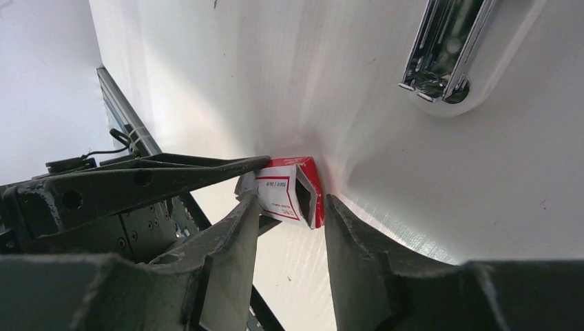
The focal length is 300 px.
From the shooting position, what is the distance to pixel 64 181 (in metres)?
0.11

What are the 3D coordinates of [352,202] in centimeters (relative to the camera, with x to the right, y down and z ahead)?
(3.0, 1.9, 15.1)

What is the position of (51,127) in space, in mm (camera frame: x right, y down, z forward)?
(-540, -84, 652)

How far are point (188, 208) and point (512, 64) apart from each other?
1.246 ft

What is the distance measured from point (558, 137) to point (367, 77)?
0.07 meters

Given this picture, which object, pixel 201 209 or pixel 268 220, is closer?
pixel 268 220

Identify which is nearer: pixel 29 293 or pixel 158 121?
pixel 29 293

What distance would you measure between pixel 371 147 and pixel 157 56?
0.28 meters

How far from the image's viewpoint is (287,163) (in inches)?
6.67

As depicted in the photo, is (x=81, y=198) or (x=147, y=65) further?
(x=147, y=65)

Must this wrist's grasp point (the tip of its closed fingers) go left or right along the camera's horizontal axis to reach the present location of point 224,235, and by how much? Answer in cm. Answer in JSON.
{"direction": "left", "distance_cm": 2.0}

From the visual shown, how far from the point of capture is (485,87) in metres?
0.09

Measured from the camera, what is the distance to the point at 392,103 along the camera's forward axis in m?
0.12

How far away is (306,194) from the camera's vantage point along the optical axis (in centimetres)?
16.1

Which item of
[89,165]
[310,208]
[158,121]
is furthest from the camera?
[89,165]

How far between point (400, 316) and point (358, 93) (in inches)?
3.77

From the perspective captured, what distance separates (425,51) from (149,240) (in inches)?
7.02

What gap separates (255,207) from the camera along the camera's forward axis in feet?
0.43

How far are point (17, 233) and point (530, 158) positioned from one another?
177 millimetres

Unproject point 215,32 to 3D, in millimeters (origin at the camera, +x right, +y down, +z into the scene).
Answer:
(-56, -94, 208)

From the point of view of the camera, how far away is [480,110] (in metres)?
0.09

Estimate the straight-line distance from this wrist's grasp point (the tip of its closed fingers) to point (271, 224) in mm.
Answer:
47

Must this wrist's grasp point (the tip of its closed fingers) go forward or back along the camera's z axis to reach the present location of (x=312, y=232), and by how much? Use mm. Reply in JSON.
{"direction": "forward", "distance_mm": 38}

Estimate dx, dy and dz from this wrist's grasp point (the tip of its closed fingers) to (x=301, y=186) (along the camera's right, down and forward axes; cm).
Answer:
(0.5, -0.6, 1.1)

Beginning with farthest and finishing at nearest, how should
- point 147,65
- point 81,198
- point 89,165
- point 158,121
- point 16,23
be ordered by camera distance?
1. point 16,23
2. point 89,165
3. point 158,121
4. point 147,65
5. point 81,198

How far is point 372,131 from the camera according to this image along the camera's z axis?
5.07 inches

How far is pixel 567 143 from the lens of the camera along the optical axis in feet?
0.26
